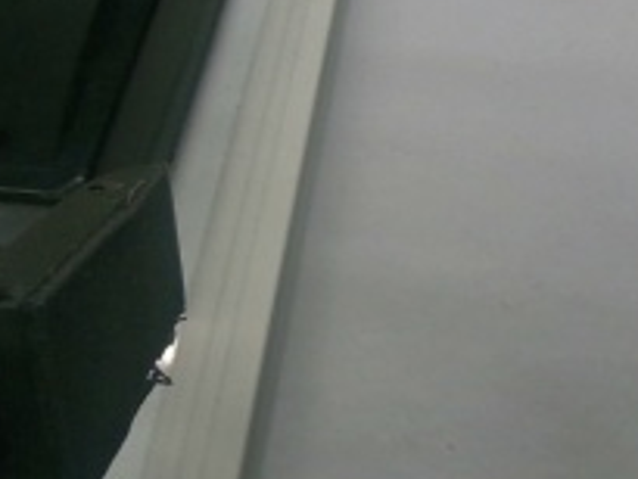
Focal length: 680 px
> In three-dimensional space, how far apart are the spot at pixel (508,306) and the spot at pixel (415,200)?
Around 3.1 cm, point to point.
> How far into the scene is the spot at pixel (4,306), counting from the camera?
It's 6.8 cm away.
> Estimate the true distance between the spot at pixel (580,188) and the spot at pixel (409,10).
I'd say 6.8 cm.
